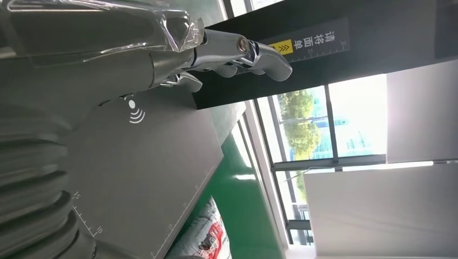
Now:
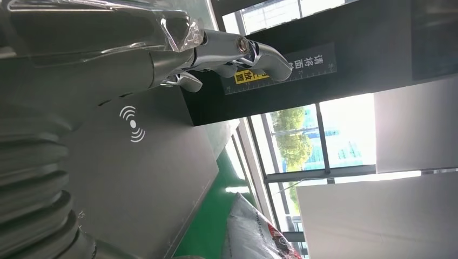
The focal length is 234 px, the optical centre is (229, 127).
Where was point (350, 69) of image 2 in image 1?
[364, 48]
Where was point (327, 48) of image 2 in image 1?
[339, 24]
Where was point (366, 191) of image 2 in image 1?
[375, 181]
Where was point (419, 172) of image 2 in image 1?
[431, 162]
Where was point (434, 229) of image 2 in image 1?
[444, 220]
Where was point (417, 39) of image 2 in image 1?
[443, 11]
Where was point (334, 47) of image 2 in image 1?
[347, 23]
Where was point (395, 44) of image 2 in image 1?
[417, 18]
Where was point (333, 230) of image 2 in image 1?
[340, 219]
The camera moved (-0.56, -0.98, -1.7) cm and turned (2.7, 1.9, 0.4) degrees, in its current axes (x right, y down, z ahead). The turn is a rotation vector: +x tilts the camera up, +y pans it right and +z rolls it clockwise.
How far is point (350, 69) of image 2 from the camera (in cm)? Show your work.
Same point in image 1: (364, 48)
Lens distortion: small
With the camera's turn undone = (364, 48) rotated by (-2.7, -1.9, -0.4) degrees = (351, 61)
Parallax in y = 61 - 69 = -8 px, too small to triangulate
Estimated depth ≈ 36.2 cm
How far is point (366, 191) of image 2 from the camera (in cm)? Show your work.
Same point in image 1: (375, 181)
Lens distortion: small
With the camera's turn undone = (375, 181) rotated by (-2.7, -1.9, -0.4) degrees = (366, 191)
Parallax in x = 366 - 366 = 0 px, too small to triangulate
Estimated depth ≈ 179.6 cm
